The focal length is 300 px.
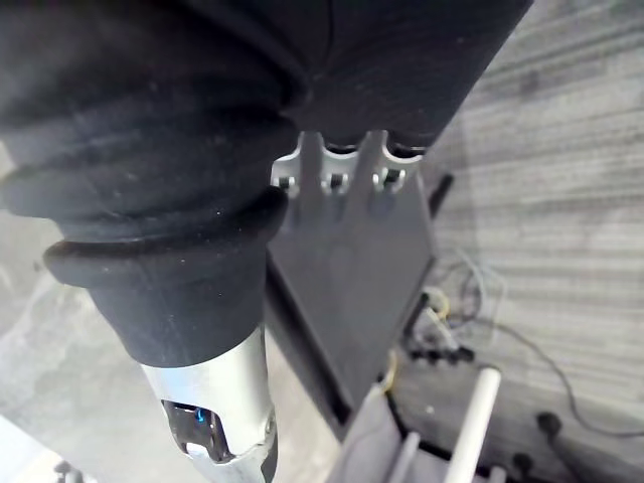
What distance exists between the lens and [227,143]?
0.051 m

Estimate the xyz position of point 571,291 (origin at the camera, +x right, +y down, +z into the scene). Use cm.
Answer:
(58.0, 8.4, 67.6)

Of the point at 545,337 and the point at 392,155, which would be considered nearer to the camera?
the point at 392,155

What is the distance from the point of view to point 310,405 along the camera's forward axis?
0.935 feet

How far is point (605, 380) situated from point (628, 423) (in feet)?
0.579

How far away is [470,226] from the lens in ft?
2.335

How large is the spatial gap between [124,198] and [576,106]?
0.666 meters

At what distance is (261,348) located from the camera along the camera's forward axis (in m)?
0.085

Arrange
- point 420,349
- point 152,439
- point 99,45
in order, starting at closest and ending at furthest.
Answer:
1. point 99,45
2. point 152,439
3. point 420,349

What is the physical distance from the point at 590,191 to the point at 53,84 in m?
0.737

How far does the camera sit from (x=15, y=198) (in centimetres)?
5.4

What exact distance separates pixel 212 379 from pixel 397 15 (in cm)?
8.4

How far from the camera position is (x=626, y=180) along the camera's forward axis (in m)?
0.499

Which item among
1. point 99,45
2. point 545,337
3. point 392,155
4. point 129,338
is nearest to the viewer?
point 99,45

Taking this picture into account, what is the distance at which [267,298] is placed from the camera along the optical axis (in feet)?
0.788

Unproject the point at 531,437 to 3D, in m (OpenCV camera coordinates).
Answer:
(0.769, 0.640, 1.052)

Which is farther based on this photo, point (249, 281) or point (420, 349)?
point (420, 349)

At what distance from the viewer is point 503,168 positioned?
1.958 feet

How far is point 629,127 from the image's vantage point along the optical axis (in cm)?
45.8

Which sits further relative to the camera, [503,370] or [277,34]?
[503,370]

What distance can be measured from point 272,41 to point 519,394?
123.1cm

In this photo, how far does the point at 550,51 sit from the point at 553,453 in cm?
125.3

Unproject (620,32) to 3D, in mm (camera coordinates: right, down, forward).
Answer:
(429, -307, 401)
